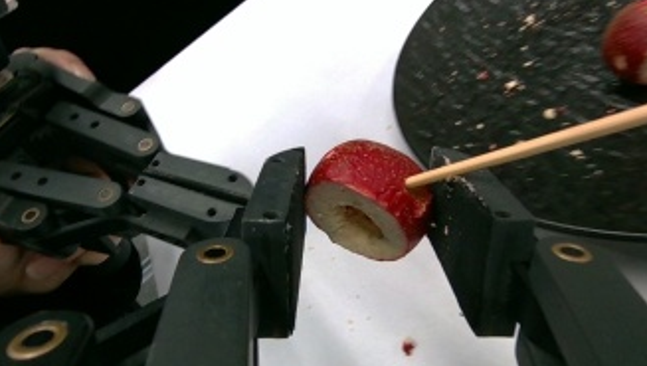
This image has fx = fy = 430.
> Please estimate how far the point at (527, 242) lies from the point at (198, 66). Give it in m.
0.434 m.
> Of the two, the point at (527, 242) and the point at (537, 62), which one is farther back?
The point at (537, 62).
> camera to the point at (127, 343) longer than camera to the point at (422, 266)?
No.
